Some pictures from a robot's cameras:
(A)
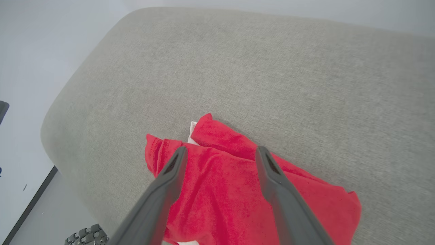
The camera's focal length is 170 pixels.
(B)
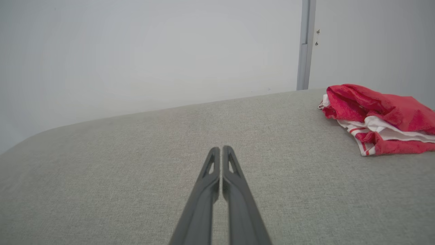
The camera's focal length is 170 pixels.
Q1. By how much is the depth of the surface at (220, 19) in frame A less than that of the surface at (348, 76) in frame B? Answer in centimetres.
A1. 32

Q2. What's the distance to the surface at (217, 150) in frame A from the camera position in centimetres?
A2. 18

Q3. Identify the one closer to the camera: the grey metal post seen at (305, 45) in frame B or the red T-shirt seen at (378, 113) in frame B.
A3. red T-shirt

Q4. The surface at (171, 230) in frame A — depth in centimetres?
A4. 16

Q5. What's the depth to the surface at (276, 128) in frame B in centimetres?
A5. 30

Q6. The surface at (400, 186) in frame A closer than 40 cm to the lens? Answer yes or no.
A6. yes

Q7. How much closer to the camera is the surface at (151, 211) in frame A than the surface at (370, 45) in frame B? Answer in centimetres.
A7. 55

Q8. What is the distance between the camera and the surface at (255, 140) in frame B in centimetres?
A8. 28

